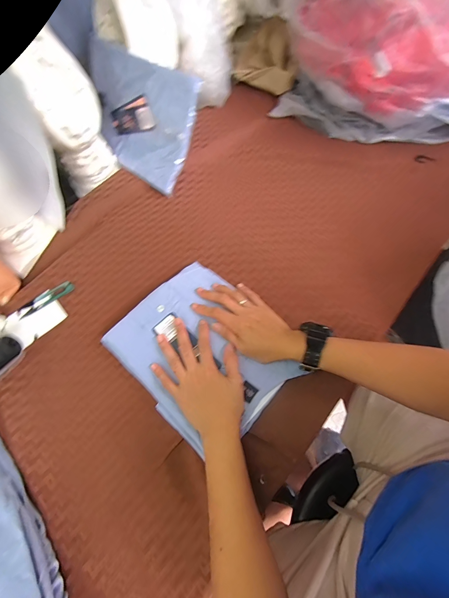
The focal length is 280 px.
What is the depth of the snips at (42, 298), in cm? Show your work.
Opposite edges: (17, 314), (73, 284)
True size ≈ 11.5 cm
Size in the image = √((73 − 17)² + (314 − 284)²) = 64 px
Distance from the camera = focal length × true size / size in the image = 280 × 11.5 / 64 = 50.3 cm
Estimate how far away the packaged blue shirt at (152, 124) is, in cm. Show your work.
Opposite edges: (93, 34), (168, 195)
True size ≈ 36.1 cm
Size in the image = √((168 − 93)² + (195 − 34)²) = 178 px
Distance from the camera = focal length × true size / size in the image = 280 × 36.1 / 178 = 56.8 cm
